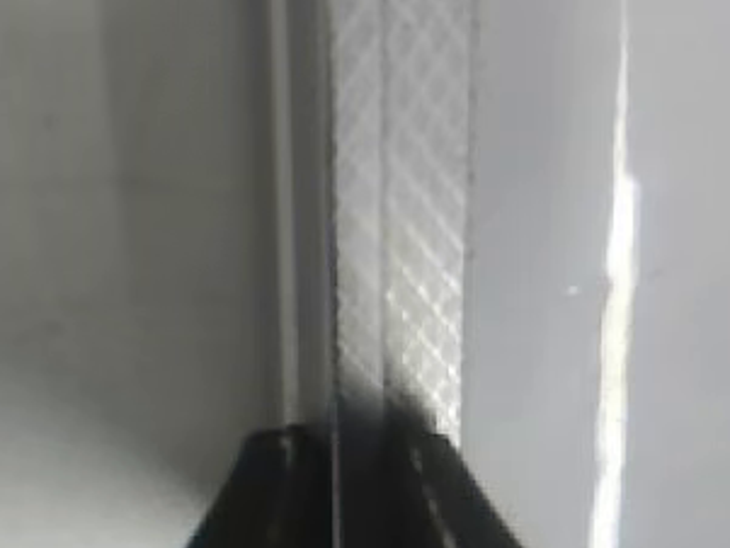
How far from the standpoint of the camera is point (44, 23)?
98 mm

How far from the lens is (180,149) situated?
106 millimetres

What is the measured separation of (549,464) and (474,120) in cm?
4.4

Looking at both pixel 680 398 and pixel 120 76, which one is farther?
pixel 680 398

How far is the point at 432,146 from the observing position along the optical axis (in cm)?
10.7

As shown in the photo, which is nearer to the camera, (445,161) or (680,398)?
(445,161)

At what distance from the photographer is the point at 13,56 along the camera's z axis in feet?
0.321

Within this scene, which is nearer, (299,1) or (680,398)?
(299,1)

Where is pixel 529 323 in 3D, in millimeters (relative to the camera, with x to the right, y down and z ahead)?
(17, 5, 125)

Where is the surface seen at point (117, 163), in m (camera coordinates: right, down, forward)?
(-0.022, -0.010, 0.105)

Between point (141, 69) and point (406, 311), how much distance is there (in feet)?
0.107

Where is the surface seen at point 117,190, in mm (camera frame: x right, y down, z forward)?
(-22, -7, 106)

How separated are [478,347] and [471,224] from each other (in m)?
0.015

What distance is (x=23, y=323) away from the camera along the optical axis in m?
0.107

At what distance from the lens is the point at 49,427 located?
0.370 ft

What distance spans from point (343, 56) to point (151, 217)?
0.91 inches

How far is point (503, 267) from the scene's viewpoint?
122 millimetres

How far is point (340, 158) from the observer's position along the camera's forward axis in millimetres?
104

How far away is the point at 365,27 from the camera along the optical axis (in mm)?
101
